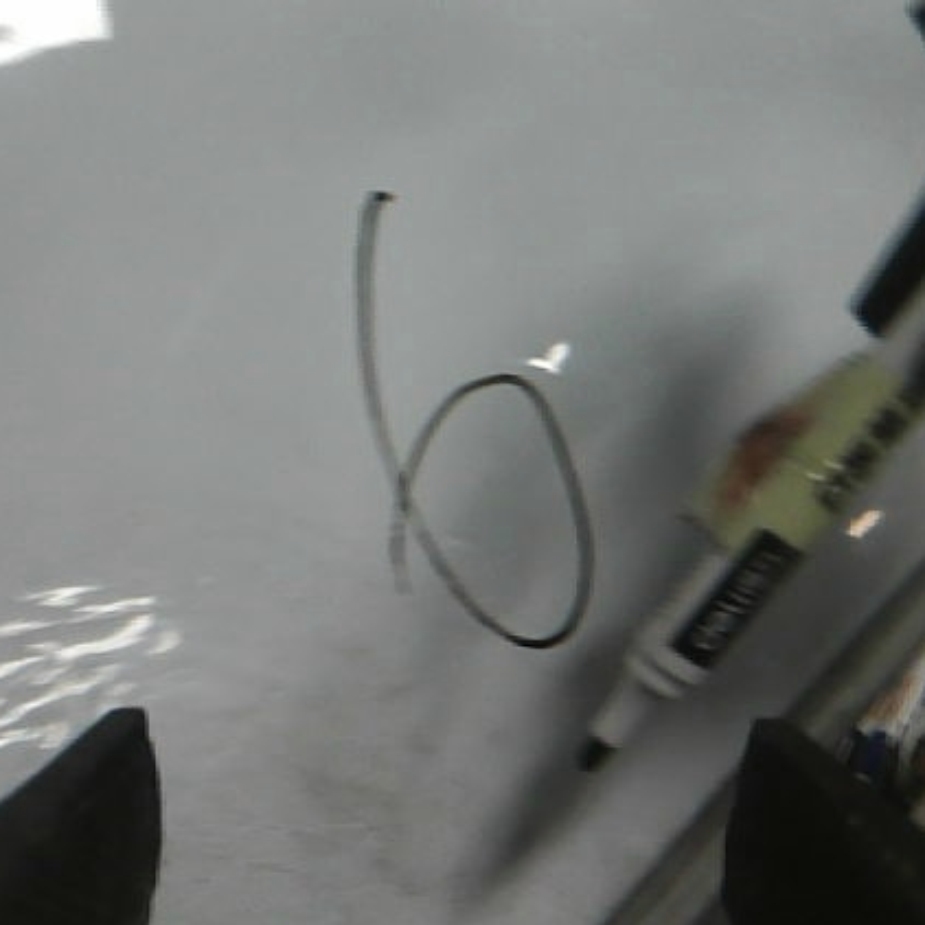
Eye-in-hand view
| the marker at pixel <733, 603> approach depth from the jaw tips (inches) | 3.2 |
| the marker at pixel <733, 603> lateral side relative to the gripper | right |
